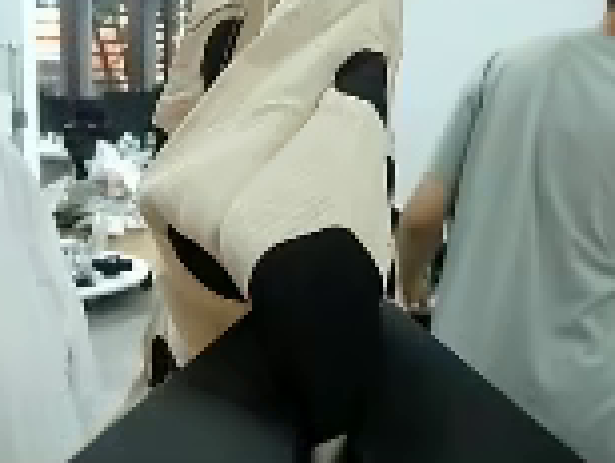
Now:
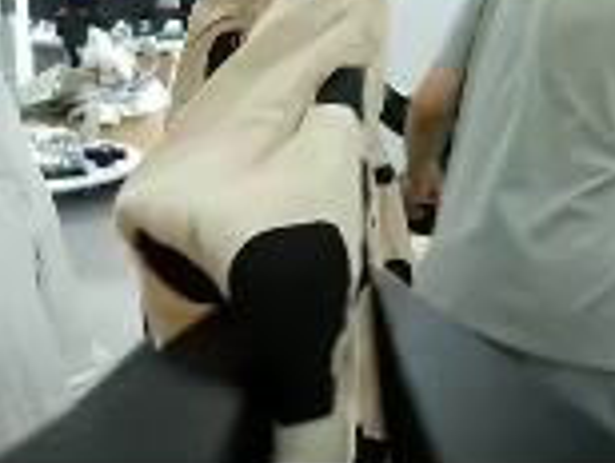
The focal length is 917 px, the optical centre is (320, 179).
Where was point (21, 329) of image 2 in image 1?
[55, 427]
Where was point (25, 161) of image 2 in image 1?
[62, 275]
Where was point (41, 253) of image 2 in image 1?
[73, 358]
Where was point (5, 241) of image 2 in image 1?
[44, 347]
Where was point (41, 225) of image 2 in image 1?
[74, 332]
